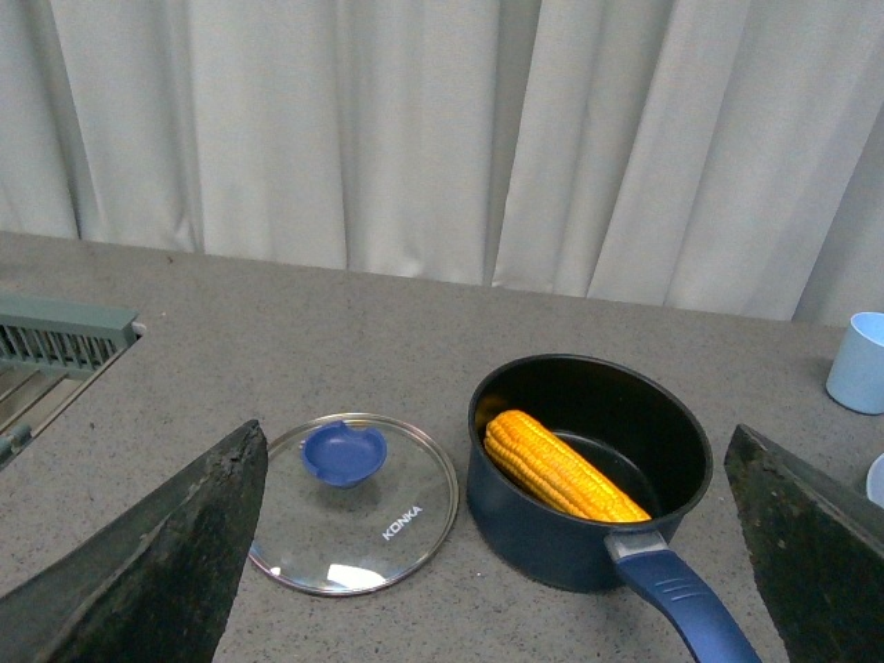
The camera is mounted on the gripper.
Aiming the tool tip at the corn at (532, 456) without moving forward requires 0.06m right and 0.21m down.
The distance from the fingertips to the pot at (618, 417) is 0.39m.
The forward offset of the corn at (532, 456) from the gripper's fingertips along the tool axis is 0.23m.
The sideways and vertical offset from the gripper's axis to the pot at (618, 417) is 0.14m right and 0.22m down.
